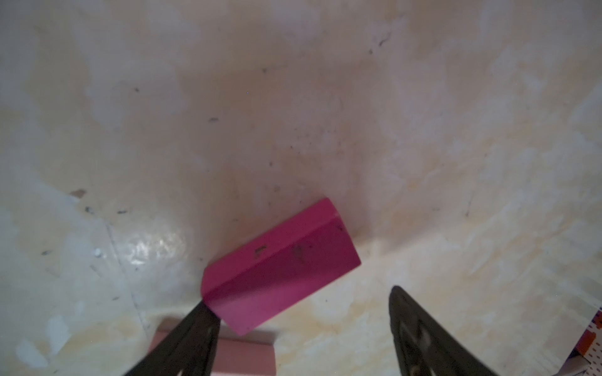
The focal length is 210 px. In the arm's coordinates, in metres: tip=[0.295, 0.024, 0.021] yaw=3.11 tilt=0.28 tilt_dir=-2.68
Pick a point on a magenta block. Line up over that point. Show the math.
Magenta block: at (280, 260)
Where the gripper would land: (303, 306)
Gap right in the picture: about -0.010 m
Gap up in the picture: about 0.026 m
Picture right, in the arm's axes = (cos(yaw), sin(yaw)) = (cos(3.11), sin(3.11)) = (-1.000, 0.032)
Picture up, in the arm's axes = (-sin(yaw), cos(yaw)) = (-0.032, -1.000)
Move = gap right * picture right + gap up * picture up = -0.010 * (-1.000, 0.032) + 0.026 * (-0.032, -1.000) = (0.009, -0.026) m
Goal = tip + move = (0.295, 0.024) + (0.009, -0.026) = (0.304, -0.002) m
Distance to move = sqrt(0.009^2 + (-0.026)^2) = 0.028 m
Lined up before moving (within 0.02 m)? 0.028 >= 0.02, so no
